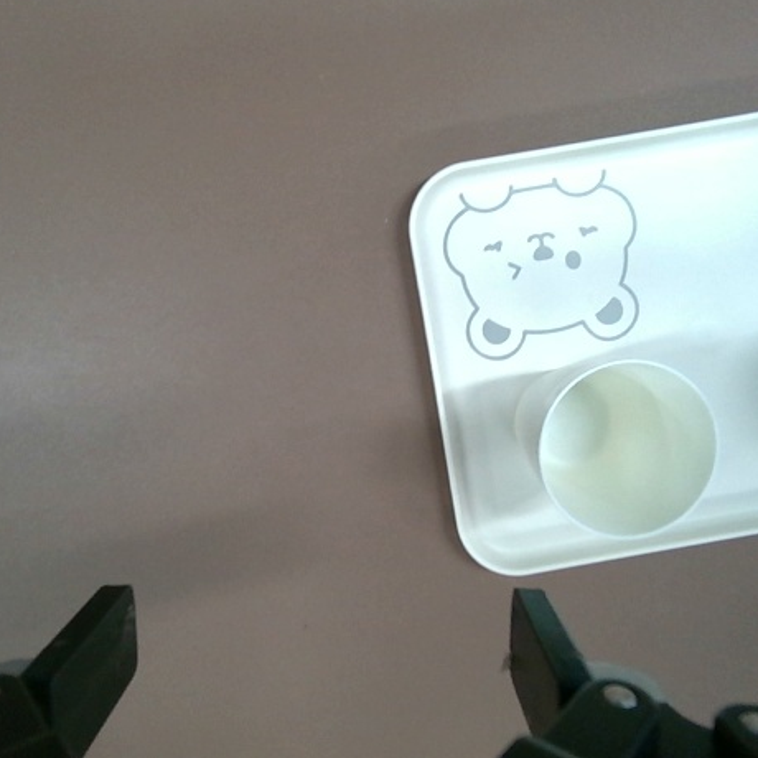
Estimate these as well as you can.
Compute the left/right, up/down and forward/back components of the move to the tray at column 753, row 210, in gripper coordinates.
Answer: 8.6 in right, 5.4 in up, 7.4 in forward
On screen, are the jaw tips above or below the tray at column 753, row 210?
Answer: below
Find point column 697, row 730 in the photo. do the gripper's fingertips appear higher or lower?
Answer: higher
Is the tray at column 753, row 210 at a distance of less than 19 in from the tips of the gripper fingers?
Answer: yes
